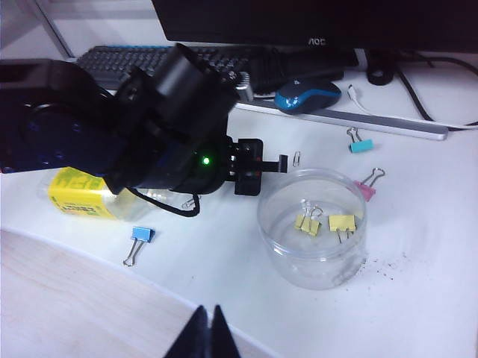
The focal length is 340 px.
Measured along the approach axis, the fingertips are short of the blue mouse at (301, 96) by 39.7 centimetres.
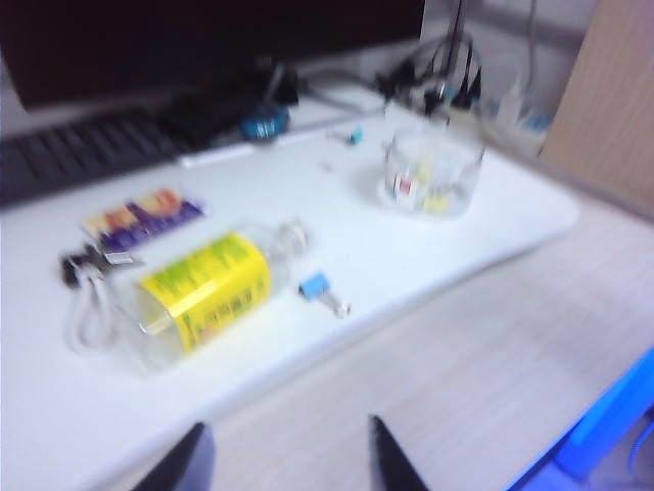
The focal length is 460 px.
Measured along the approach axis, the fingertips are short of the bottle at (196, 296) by 20.2 centimetres.
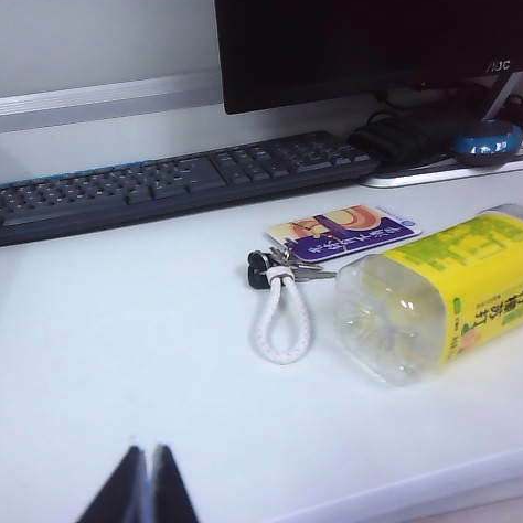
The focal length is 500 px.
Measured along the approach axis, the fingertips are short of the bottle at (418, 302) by 12.9 centimetres.
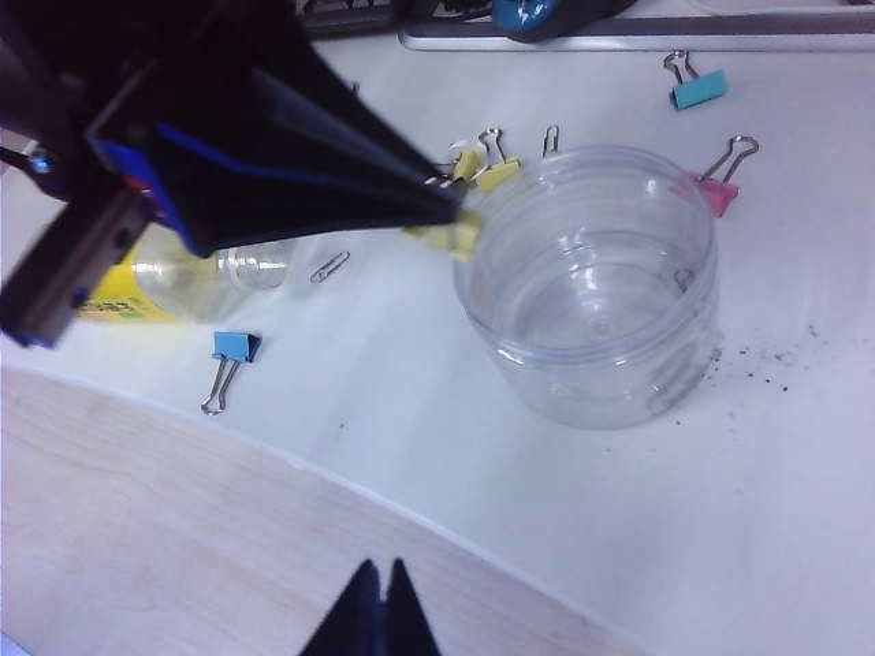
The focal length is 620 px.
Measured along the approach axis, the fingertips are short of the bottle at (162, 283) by 24.4 centimetres.
